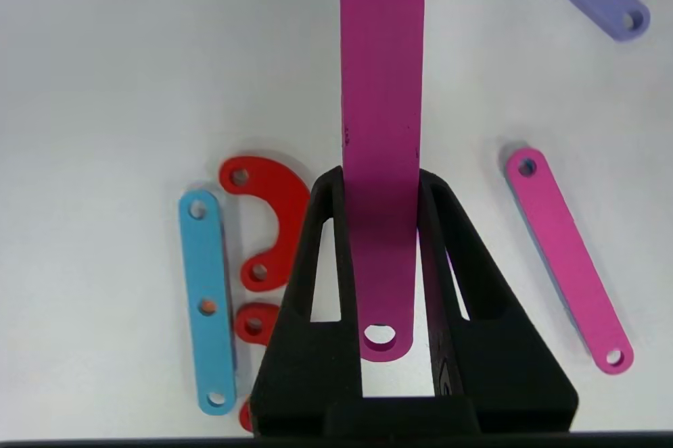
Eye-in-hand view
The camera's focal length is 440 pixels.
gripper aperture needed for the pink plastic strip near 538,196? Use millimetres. 21 millimetres.
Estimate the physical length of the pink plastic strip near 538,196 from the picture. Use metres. 0.132 metres.
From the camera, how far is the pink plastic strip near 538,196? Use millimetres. 221 millimetres.
